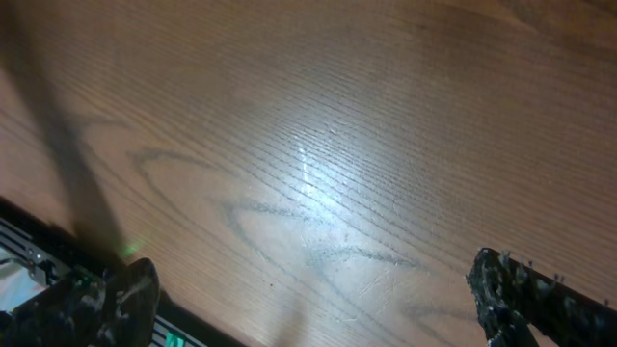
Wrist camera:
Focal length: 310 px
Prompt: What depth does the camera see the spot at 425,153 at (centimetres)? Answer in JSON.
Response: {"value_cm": 22.4}

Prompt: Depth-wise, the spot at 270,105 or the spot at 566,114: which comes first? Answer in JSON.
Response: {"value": "spot at 566,114"}

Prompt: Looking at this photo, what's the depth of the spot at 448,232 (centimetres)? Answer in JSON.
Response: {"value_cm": 23.7}

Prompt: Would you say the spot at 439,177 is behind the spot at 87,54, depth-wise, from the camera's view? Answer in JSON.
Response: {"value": false}

